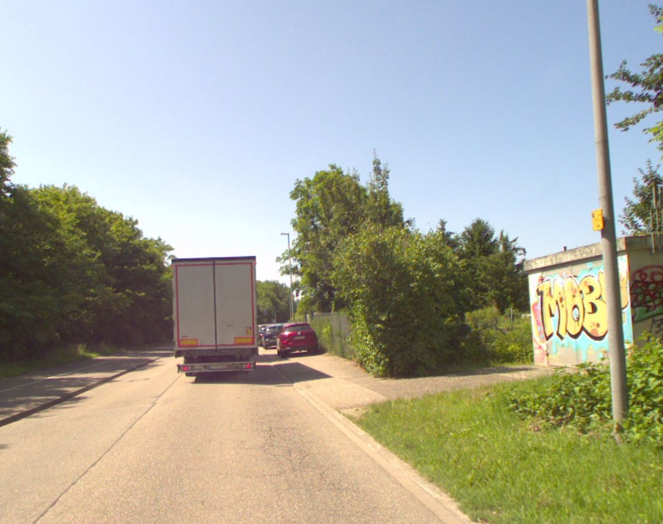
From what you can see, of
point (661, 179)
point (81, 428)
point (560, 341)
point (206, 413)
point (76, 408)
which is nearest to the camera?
point (81, 428)

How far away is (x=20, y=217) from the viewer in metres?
26.7

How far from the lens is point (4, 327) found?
2629 cm

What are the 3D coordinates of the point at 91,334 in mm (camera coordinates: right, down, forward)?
(-20163, 5868, 43949)

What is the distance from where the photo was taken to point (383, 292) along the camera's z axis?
15.6m

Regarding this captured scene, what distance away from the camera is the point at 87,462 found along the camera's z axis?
20.1 feet

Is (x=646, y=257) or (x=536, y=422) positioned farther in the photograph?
(x=646, y=257)

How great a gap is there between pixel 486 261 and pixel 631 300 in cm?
5606

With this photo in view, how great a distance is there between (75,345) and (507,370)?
32.2 metres

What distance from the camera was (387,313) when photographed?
15.0 meters

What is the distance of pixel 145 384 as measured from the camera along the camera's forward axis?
54.4ft

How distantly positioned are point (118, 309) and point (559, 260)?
134 feet

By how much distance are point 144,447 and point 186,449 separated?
1.86ft

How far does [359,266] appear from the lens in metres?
15.8

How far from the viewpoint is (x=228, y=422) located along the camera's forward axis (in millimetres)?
8992

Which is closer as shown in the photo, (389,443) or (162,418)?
(389,443)

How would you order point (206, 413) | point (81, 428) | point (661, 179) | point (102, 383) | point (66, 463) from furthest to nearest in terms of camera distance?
1. point (102, 383)
2. point (661, 179)
3. point (206, 413)
4. point (81, 428)
5. point (66, 463)

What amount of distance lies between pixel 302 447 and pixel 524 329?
13.2 meters

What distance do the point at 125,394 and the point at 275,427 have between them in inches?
285

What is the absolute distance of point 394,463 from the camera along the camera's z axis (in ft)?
20.9

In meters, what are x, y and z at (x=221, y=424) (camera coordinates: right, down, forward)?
(-1.82, 2.60, 8.81)

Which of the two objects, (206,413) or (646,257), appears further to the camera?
(646,257)

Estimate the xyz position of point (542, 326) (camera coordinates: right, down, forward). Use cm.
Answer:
(496, 165, 1516)
